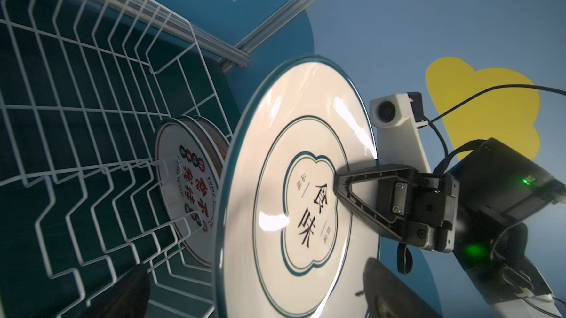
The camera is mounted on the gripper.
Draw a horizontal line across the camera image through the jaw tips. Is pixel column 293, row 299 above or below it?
below
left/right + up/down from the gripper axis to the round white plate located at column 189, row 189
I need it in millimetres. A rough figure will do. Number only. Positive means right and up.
[-93, -107]
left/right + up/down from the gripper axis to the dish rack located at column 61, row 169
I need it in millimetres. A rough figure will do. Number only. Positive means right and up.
[-232, -51]
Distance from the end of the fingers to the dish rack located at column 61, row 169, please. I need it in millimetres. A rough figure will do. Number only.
289
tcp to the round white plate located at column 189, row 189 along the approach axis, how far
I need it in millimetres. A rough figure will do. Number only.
200
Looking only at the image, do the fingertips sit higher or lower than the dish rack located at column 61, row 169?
lower
